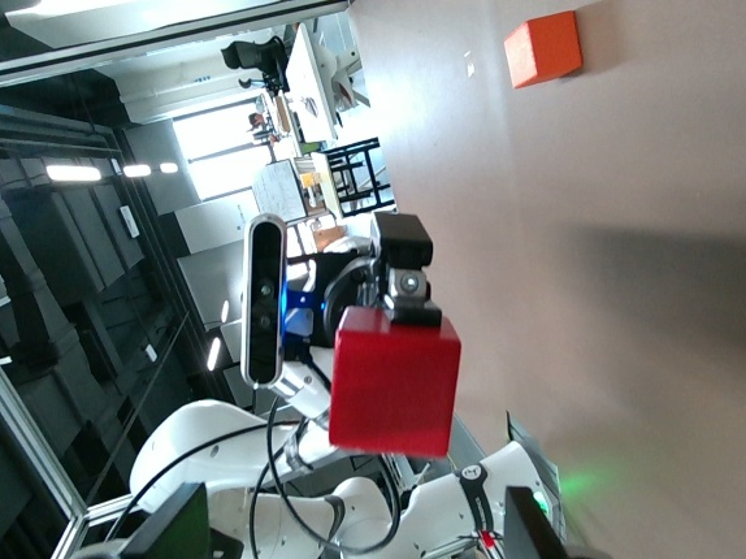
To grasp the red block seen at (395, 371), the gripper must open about 6 centimeters.
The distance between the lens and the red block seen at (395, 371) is 26 centimeters.
